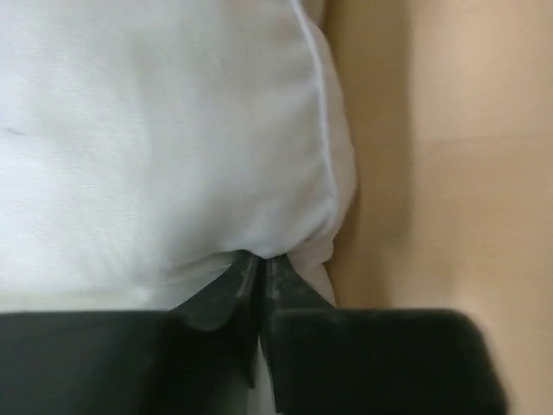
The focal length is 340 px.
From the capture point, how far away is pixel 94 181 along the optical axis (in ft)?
0.42

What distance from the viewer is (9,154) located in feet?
0.42

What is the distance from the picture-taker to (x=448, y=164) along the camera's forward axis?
0.483 ft

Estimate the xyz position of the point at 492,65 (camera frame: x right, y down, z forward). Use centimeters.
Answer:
(8.4, -5.8, 13.2)

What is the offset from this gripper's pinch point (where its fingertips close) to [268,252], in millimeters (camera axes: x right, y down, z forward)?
(2, -1, -16)

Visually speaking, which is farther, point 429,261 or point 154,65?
point 429,261

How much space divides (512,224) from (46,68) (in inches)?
7.20

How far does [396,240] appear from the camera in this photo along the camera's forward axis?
0.536 feet

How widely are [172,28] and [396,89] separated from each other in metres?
0.10

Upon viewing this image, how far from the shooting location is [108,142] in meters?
0.12

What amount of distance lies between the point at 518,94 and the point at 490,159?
25 mm

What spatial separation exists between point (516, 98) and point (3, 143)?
0.20m

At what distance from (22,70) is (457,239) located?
182 millimetres

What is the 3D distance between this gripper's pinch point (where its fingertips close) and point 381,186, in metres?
0.07

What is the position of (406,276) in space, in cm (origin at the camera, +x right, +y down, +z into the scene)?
(6.1, 3.1, 16.1)

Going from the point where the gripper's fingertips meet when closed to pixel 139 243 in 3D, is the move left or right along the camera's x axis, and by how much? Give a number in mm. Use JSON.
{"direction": "left", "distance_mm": 48}

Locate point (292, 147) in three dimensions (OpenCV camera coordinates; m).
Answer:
(0.005, -0.025, 0.128)

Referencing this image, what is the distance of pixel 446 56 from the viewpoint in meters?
0.14

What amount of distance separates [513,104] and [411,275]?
0.08 m

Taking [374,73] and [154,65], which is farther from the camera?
[374,73]

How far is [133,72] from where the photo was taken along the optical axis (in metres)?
0.12

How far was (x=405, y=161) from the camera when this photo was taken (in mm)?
158

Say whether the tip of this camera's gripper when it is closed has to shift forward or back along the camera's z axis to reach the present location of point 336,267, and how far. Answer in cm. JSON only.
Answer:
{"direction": "forward", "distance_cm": 2.9}

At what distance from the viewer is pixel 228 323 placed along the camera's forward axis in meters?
0.07
